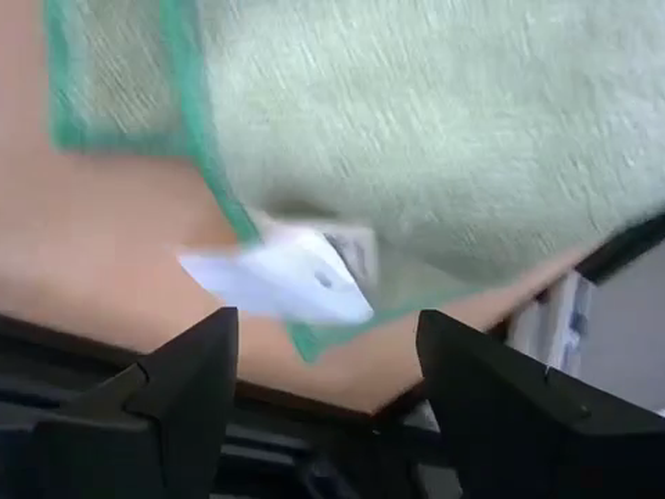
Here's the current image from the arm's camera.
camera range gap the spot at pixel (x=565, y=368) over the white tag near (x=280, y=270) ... 5 cm
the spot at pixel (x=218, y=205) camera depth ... 12 cm
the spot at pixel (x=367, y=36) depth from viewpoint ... 8 cm
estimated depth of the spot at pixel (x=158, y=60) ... 9 cm
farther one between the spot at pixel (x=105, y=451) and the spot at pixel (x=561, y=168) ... the spot at pixel (x=561, y=168)
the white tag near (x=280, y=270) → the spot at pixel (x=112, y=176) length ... 5 cm
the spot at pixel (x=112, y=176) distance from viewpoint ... 11 cm
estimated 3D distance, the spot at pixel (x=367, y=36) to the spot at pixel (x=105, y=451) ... 8 cm
